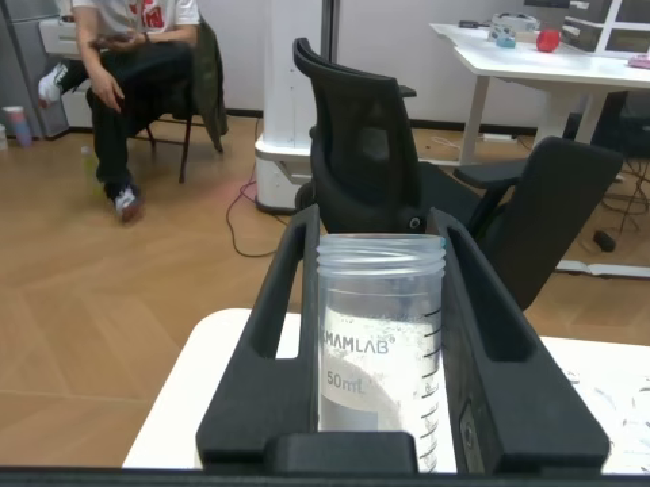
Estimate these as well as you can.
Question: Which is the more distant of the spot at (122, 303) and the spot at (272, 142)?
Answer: spot at (272, 142)

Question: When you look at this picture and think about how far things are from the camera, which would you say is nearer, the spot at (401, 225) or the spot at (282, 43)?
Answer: spot at (401, 225)

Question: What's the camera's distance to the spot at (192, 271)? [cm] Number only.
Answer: 154

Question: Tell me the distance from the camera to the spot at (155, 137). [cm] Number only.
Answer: 263

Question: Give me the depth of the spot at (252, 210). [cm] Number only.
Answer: 192

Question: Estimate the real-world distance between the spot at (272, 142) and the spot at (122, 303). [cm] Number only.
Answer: 84

